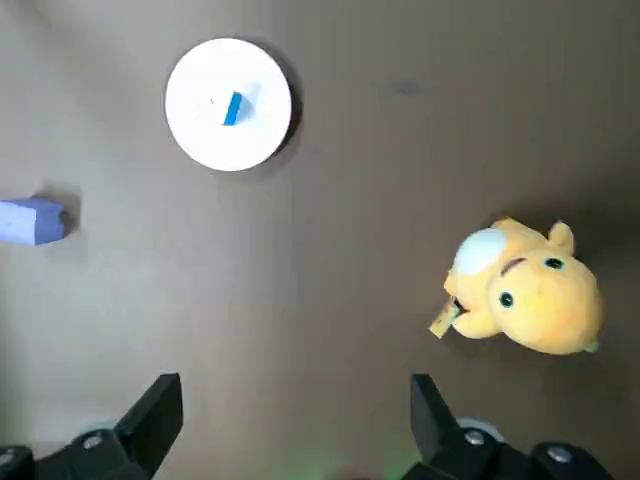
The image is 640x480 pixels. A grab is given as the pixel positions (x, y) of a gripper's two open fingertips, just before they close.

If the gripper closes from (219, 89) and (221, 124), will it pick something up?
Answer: No

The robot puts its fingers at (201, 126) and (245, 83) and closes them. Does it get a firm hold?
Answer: Yes

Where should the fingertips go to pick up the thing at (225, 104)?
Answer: [[193, 97], [251, 113]]

